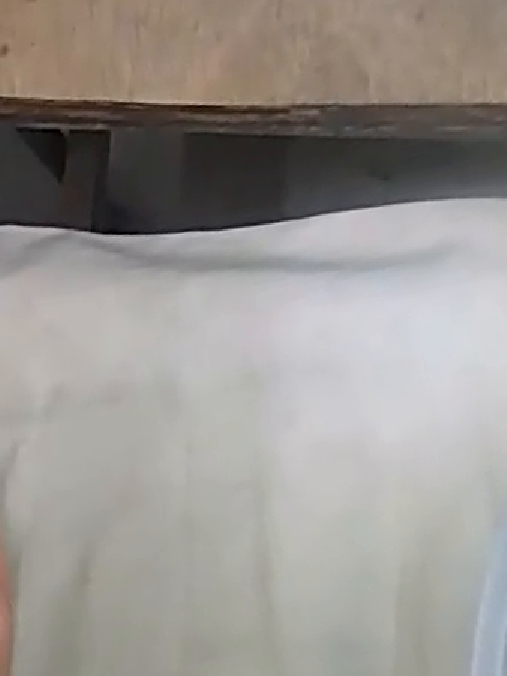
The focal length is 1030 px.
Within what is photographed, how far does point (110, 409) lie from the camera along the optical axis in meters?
0.262

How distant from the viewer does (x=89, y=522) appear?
9.98 inches

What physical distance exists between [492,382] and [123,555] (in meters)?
0.100

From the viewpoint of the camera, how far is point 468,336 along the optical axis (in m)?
0.266

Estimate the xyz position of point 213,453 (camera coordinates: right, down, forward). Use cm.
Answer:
(-1.0, 2.8, 25.8)

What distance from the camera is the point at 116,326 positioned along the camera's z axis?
0.894 feet

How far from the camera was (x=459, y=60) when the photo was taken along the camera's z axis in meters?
0.254

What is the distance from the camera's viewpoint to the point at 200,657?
245 mm

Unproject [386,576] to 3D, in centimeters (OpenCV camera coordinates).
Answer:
(3.1, 5.5, 24.9)

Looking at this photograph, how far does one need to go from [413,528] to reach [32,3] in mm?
162

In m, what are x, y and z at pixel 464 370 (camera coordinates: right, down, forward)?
(0.053, 0.008, 0.262)

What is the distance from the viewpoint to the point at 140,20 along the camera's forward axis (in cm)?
25.7

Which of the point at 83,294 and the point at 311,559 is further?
the point at 83,294

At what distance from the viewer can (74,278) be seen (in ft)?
0.917

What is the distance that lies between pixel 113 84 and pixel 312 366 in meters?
0.087

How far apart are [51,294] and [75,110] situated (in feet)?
0.166

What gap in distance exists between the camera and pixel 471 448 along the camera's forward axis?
255 millimetres

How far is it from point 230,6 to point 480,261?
3.79 inches

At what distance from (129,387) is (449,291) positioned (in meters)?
0.087
